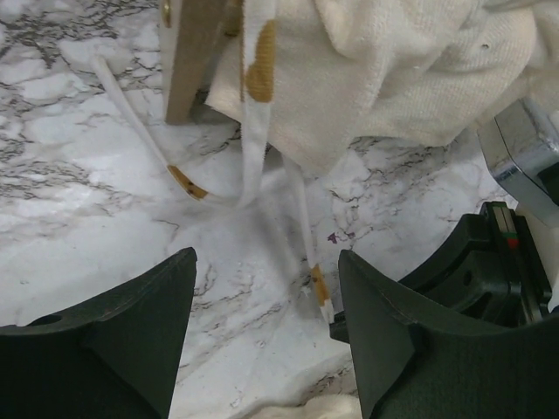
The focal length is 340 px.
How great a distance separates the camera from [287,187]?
0.844ft

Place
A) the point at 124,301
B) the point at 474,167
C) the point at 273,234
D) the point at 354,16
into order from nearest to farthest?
the point at 124,301
the point at 354,16
the point at 273,234
the point at 474,167

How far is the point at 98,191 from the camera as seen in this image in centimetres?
21.3

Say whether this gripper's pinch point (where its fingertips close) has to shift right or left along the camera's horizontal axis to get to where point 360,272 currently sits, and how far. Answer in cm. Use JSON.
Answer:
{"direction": "right", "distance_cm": 3.2}

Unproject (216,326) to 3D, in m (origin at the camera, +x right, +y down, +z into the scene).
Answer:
(-0.047, 0.079, 0.240)

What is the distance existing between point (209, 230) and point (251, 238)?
31 millimetres

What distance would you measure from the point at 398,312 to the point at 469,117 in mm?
155

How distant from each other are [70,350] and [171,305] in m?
0.055

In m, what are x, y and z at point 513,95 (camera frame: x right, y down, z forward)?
(0.130, -0.067, 0.191)

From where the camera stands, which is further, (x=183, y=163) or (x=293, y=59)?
(x=183, y=163)

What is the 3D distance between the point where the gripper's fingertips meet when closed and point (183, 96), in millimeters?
90

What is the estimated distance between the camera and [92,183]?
0.212 m

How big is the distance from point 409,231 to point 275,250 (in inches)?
4.87

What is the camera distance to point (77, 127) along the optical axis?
0.682 ft

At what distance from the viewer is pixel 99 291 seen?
8.43 inches

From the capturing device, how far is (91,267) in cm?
21.2

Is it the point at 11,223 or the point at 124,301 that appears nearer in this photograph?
the point at 124,301

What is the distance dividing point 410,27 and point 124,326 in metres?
0.142

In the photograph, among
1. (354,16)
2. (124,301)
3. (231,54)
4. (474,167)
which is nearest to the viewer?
(124,301)

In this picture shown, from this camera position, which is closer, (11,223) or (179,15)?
(179,15)

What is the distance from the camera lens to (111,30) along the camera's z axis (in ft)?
0.699

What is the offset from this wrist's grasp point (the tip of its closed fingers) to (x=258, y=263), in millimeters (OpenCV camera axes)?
(-11, 17, 101)

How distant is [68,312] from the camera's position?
0.082m

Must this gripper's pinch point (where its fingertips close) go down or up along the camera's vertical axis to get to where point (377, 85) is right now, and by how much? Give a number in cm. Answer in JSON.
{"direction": "up", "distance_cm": 7.1}

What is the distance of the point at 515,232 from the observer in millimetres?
166

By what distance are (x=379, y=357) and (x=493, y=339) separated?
52 millimetres

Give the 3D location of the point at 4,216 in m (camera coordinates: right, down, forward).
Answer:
(-0.161, 0.001, 0.196)
